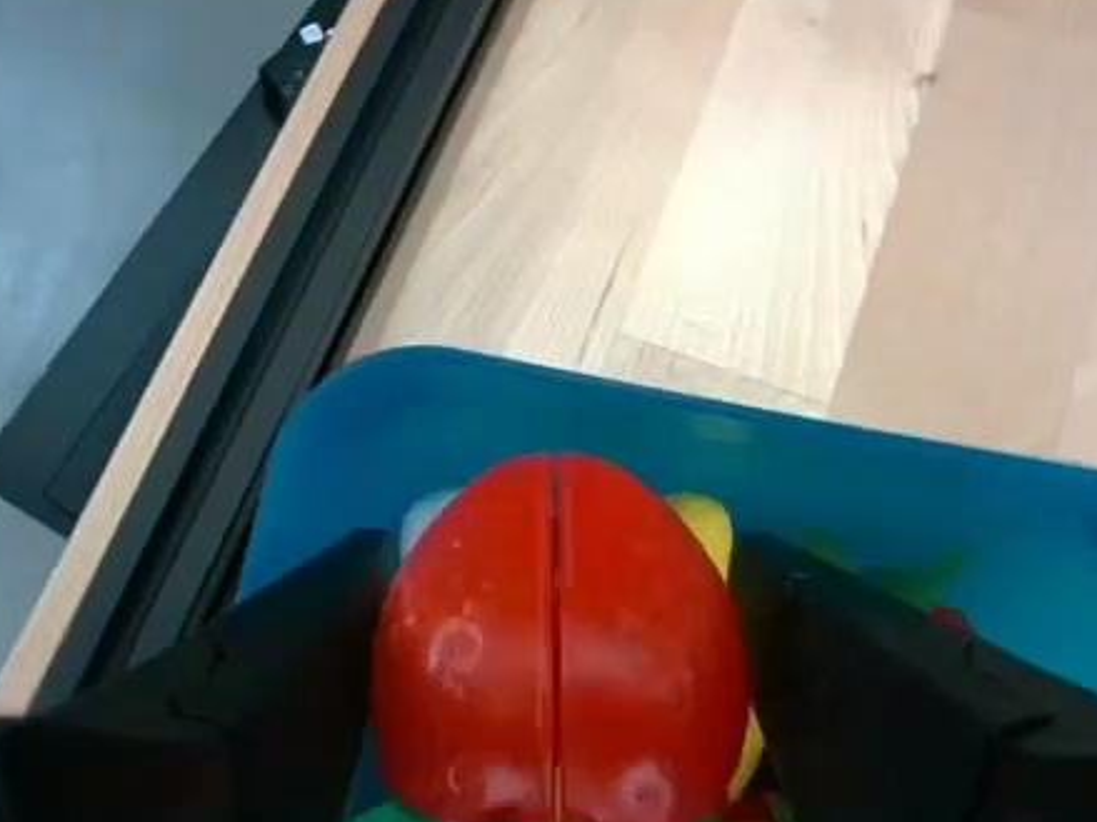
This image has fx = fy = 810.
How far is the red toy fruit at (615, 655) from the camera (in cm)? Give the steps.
Physical span ≈ 4.1 cm
Endpoints: (377, 629), (745, 670)
Apparent span = √((745 - 377)² + (670 - 629)²) = 370 px
Depth = focal length · physical span / apparent span = 810 · 4.1 / 370 = 9.0 cm
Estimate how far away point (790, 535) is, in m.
0.12
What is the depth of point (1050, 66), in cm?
19.0
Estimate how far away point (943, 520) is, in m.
0.11
